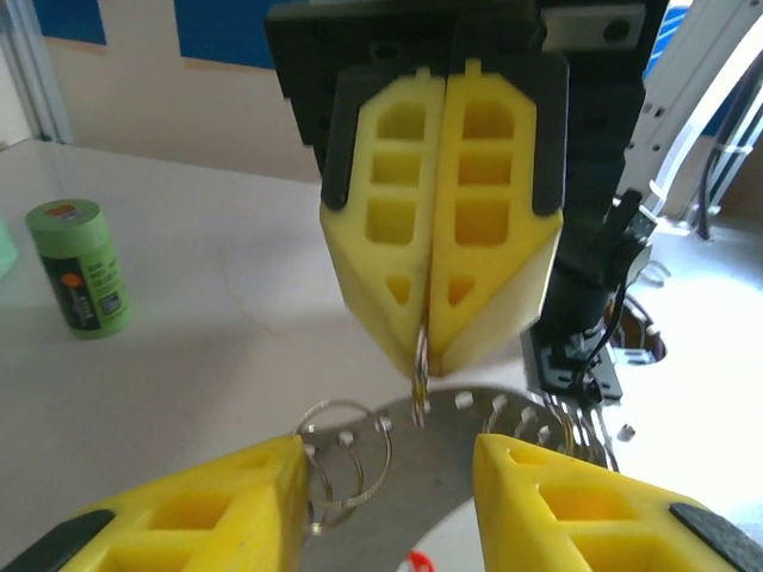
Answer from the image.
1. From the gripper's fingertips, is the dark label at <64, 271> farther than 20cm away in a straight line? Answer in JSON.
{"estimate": true}
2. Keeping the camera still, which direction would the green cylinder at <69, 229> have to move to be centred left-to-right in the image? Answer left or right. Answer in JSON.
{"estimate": "right"}
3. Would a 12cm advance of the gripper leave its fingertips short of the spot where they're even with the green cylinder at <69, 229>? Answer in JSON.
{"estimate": true}
